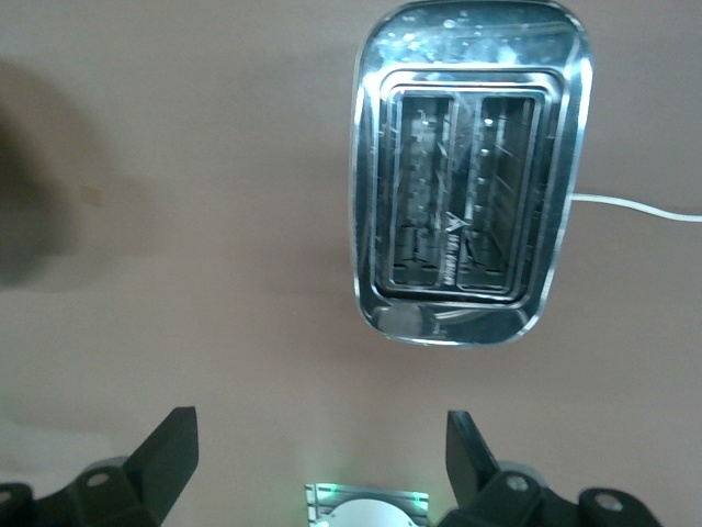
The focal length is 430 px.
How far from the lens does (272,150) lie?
490 mm

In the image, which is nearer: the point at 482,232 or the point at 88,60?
the point at 482,232

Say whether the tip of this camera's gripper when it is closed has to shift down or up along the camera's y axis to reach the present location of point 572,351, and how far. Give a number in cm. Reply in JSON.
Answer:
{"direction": "down", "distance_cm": 5.0}

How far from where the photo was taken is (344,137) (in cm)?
47.3

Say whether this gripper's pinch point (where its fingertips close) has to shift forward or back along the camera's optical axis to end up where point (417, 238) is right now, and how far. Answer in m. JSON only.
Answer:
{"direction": "forward", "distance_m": 0.173}

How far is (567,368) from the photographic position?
0.543m

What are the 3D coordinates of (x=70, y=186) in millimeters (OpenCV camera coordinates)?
(-363, -101, 539)

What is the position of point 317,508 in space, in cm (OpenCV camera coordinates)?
(-6.1, 40.6, 70.3)

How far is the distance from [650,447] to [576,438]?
0.317 feet

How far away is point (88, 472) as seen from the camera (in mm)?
106

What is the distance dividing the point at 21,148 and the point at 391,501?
72.3 centimetres

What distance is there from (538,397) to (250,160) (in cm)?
48.0

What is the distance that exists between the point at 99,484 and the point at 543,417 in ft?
1.946

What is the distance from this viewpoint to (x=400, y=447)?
62.9 centimetres

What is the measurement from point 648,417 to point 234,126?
641 mm

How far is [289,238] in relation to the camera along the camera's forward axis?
528mm

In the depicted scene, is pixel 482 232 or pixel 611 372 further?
pixel 611 372

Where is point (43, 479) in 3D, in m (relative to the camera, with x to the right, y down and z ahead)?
(-0.570, 0.392, 0.772)

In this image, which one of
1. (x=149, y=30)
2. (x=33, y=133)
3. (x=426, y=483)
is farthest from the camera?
(x=426, y=483)

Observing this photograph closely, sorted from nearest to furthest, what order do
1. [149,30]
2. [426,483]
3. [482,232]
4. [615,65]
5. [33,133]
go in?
1. [482,232]
2. [615,65]
3. [149,30]
4. [33,133]
5. [426,483]

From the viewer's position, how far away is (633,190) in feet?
1.485

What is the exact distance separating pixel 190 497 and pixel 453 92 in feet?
2.556

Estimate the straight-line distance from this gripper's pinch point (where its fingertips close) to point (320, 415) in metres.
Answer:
0.492

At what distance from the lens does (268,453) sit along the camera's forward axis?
0.670 meters

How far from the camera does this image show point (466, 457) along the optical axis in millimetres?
119

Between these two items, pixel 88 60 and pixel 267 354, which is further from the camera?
pixel 267 354

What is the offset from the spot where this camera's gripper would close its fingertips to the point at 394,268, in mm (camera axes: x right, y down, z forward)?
(43, -57, 177)
